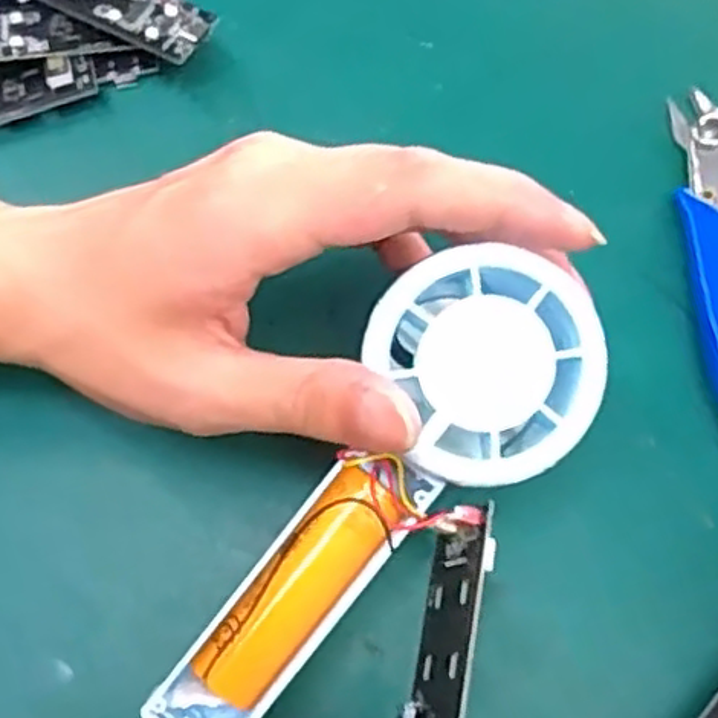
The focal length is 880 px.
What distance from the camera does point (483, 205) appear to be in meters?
0.20

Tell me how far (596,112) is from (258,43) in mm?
121

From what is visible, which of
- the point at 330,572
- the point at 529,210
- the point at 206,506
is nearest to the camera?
the point at 529,210

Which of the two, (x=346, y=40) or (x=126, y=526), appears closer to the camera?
(x=126, y=526)

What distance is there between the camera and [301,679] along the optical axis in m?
0.25

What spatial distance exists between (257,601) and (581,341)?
4.15 inches

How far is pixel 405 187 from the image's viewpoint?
20.0cm

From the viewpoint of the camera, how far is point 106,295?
0.21 meters

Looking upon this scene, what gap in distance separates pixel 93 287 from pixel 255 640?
0.330 feet

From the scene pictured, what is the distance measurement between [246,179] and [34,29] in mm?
157

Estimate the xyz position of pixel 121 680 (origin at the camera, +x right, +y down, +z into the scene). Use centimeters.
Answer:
(-7.2, 9.7, 25.1)

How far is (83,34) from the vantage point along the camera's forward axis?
311mm

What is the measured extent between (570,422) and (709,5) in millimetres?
170

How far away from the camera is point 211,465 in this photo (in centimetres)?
27.0

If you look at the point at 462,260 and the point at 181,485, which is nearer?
the point at 462,260

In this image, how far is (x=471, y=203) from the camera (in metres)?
0.20

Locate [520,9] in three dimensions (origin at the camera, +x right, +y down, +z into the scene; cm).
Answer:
(5.4, -11.7, 32.3)

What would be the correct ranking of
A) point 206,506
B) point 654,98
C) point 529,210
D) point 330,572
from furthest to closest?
point 654,98 > point 206,506 > point 330,572 > point 529,210

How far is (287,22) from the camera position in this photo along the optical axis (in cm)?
33.3

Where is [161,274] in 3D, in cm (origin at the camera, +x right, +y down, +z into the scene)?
(-4.7, -2.0, 20.7)

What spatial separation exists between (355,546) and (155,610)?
0.238 feet

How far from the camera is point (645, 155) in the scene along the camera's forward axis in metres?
0.30

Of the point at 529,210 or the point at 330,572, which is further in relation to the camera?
the point at 330,572
